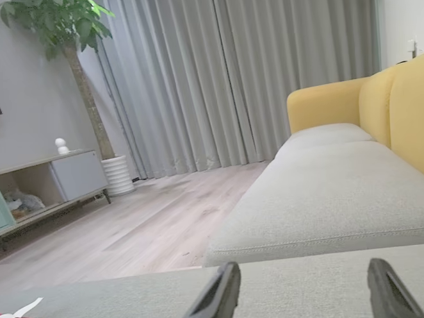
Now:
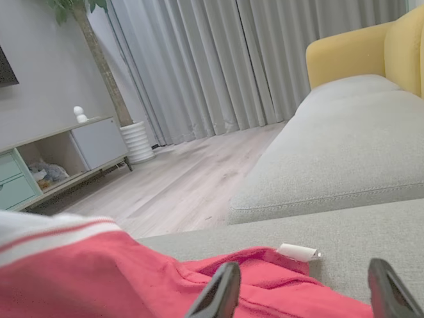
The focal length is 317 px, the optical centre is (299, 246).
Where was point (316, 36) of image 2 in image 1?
[296, 83]
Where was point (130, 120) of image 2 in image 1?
[112, 154]
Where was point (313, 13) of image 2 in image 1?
[295, 65]
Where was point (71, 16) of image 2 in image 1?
[61, 53]
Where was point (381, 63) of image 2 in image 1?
[356, 113]
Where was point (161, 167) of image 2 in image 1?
[140, 200]
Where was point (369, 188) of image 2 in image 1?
[338, 235]
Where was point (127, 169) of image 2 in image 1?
[106, 201]
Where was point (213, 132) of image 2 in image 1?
[195, 168]
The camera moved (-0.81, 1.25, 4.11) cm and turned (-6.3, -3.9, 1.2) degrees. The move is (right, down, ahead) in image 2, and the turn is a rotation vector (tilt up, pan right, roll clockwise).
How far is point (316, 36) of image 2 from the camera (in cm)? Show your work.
In image 1: (296, 83)
Lens distortion: small
Corrected for the turn = (296, 83) rotated by (6.3, 3.9, -1.2) degrees = (314, 36)
Shift in x = 314 - 316 = -2 px, too small to triangulate
Estimated depth ~ 311.2 cm
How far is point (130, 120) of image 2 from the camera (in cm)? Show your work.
In image 1: (112, 154)
Lens distortion: small
Corrected for the turn = (112, 154) rotated by (6.3, 3.9, -1.2) degrees = (131, 123)
Shift in y = 123 - 120 = 3 px, too small to triangulate
Estimated depth ~ 308.1 cm
